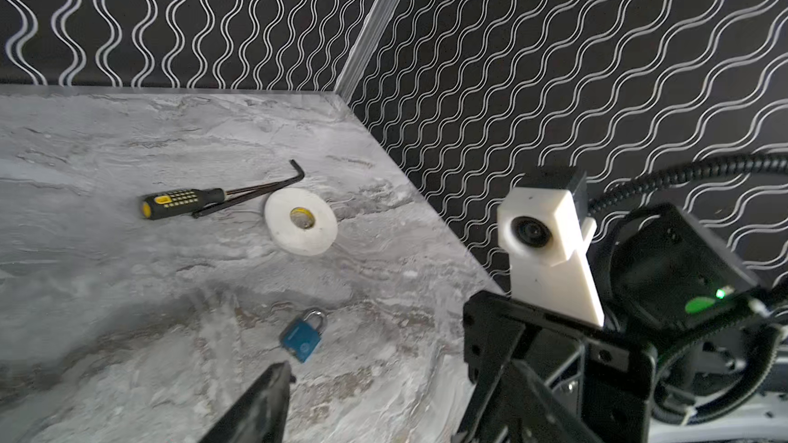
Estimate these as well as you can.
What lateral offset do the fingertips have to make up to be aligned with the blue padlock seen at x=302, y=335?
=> 11.6 centimetres to the left
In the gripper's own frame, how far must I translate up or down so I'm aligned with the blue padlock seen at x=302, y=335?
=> 21.5 centimetres down
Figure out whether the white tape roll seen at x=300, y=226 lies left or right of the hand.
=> left
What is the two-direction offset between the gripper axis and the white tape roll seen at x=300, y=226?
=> 15.2 centimetres to the left and 15.9 centimetres down
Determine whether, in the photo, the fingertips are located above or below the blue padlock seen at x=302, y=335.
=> below
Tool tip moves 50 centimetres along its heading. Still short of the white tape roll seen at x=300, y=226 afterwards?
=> no
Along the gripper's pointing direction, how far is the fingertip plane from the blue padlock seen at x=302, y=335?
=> approx. 21.1 centimetres
